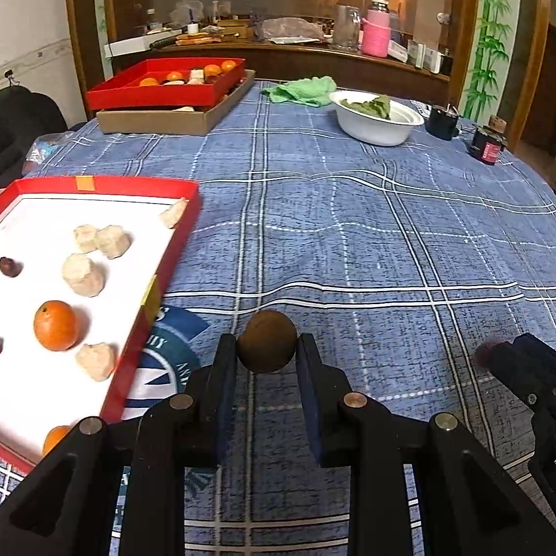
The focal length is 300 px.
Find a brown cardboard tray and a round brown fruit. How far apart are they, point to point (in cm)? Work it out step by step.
Brown cardboard tray: at (161, 119), depth ~ 39.5 cm
Round brown fruit: at (266, 346), depth ~ 11.3 cm
Gap across the image ~ 29.3 cm
Depth gap = 39.5 - 11.3 = 28.2 cm
Total distance = sqrt(gap across the image**2 + depth gap**2) = sqrt(29.3**2 + 28.2**2) = 40.7 cm
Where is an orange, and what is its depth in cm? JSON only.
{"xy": [56, 324], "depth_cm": 15.5}
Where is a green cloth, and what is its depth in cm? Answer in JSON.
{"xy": [300, 89], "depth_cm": 51.6}
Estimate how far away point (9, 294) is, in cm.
19.5
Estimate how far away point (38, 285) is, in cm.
20.4
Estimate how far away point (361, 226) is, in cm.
26.6
